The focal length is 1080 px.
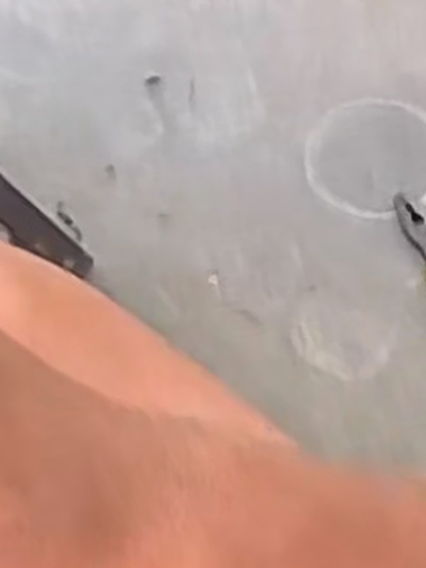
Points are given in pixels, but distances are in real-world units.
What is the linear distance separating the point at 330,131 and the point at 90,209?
0.204 m

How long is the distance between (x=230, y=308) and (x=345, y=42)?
0.872ft

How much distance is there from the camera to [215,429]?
8.76 inches

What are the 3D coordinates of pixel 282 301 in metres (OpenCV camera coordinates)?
(0.053, 0.013, 0.822)

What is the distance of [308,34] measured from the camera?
926 mm

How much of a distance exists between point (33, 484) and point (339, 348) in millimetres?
627

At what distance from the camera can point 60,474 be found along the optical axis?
0.611 ft

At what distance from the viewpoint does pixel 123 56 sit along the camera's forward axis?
940mm

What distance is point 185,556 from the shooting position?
195 millimetres

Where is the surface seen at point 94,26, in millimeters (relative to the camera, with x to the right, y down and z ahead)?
(-107, -231, 956)

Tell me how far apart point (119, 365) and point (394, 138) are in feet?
1.714

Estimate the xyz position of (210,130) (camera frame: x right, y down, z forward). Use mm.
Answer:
(-2, -127, 890)

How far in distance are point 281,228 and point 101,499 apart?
0.669 meters

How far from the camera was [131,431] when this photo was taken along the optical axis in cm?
20.5

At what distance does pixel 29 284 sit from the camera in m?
0.388

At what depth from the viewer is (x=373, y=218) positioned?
83.4 centimetres

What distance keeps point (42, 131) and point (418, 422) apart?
389 millimetres

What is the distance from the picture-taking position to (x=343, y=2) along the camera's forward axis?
941 mm
